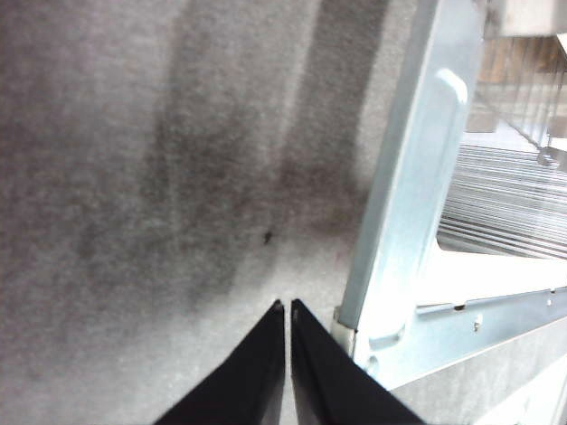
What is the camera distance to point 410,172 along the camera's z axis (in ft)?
0.336

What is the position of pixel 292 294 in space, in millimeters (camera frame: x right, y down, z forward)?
(3, 30, 150)

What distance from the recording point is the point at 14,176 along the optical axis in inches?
3.31

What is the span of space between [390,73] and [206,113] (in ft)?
0.278

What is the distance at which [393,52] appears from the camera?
0.160 m

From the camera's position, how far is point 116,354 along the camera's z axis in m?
0.109

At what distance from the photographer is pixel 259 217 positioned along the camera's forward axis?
0.132 metres

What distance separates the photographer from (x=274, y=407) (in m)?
0.092

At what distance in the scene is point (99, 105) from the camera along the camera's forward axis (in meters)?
0.092

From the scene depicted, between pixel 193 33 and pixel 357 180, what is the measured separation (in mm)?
84

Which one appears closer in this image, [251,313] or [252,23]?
[252,23]

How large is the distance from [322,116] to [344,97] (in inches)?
0.52

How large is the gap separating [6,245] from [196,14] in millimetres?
68

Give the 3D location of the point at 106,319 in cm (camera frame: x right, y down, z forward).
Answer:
(-4.5, 2.7, 10.5)

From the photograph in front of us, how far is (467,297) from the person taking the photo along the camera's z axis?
155 mm

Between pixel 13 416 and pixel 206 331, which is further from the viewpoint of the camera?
pixel 206 331

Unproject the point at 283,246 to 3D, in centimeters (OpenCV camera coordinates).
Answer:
(0.0, 1.2, 14.2)

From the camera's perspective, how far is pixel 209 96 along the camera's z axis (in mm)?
110

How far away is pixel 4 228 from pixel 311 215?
0.092m

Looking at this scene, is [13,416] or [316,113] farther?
[316,113]

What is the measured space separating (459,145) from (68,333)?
0.112 meters

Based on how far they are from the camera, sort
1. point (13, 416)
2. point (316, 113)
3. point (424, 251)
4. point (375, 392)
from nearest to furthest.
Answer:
point (375, 392) → point (13, 416) → point (424, 251) → point (316, 113)

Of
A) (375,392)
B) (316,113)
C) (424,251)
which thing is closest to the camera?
(375,392)
